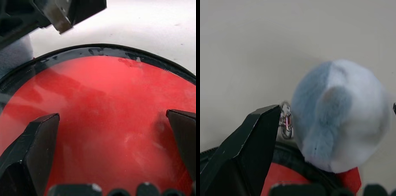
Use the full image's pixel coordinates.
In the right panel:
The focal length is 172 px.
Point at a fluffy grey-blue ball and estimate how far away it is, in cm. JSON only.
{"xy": [340, 113], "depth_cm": 7.9}
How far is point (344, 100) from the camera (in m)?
0.079
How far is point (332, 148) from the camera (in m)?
0.082
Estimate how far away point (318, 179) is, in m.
0.117
